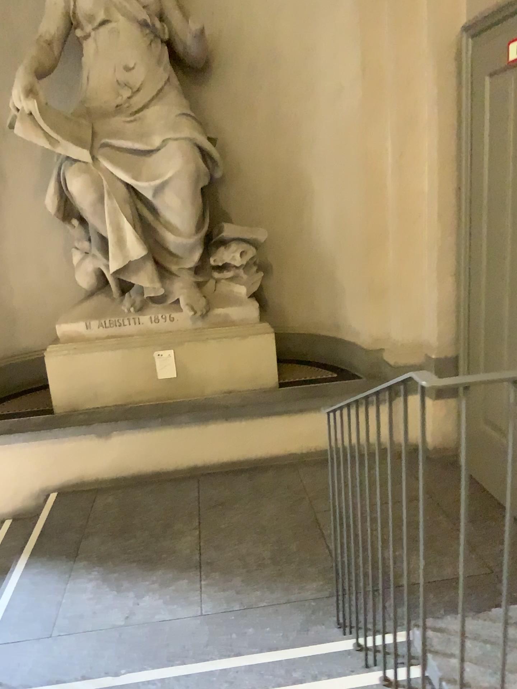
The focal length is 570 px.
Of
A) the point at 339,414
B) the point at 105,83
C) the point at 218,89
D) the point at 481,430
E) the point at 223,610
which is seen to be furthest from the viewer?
the point at 218,89

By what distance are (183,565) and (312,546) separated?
708mm

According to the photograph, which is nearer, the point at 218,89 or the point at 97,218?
the point at 97,218

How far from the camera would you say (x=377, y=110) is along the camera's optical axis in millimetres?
3850

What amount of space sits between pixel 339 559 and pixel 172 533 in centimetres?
136

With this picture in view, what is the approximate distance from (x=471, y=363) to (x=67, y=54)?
11.3ft

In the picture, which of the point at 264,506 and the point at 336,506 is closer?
the point at 336,506

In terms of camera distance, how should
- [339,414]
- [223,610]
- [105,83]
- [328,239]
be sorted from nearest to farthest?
[339,414] → [223,610] → [105,83] → [328,239]

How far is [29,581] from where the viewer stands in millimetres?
3033

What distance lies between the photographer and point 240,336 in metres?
4.13

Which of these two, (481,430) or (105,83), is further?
(105,83)

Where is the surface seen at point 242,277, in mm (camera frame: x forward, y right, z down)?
(4230, -127, -481)

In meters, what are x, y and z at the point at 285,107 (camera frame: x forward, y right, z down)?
(4.49, 0.20, -1.84)

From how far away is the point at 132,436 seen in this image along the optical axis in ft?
12.9

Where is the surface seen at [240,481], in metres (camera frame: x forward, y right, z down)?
(3.94, -0.14, 0.96)

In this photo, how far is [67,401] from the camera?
4.10 metres

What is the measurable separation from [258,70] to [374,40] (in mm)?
1113

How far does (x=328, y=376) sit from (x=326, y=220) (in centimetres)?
122

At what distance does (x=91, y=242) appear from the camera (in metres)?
3.84

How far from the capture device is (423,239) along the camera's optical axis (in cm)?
385

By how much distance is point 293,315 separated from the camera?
500 centimetres

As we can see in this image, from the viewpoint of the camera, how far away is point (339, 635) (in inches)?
92.0

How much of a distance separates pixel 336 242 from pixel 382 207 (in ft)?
1.67
